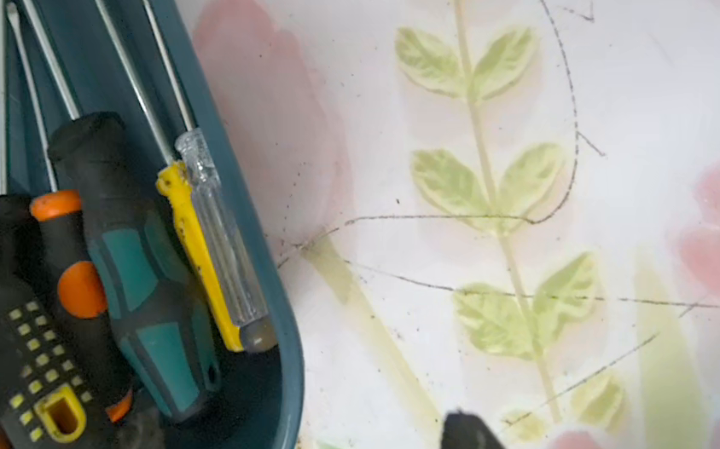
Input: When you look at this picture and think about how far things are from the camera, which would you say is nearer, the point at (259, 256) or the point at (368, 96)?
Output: point at (259, 256)
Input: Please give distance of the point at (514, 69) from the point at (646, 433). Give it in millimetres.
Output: 134
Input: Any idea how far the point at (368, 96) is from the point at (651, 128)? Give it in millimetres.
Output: 108
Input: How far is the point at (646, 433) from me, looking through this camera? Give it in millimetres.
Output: 239
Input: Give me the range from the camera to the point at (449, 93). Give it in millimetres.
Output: 225
